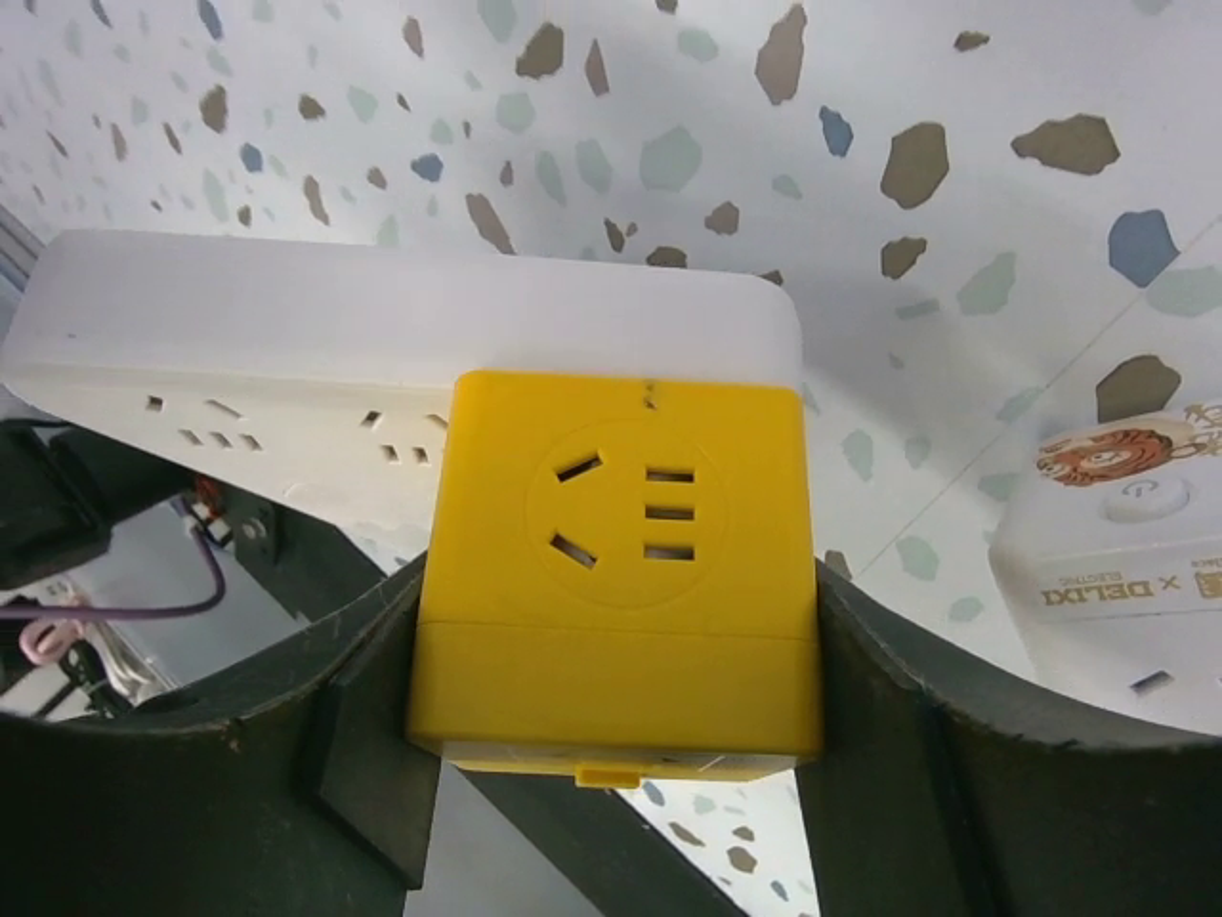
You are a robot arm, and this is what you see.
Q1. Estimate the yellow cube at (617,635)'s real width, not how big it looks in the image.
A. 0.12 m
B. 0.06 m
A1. B.

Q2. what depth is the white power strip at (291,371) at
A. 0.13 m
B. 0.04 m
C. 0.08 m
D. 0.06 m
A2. A.

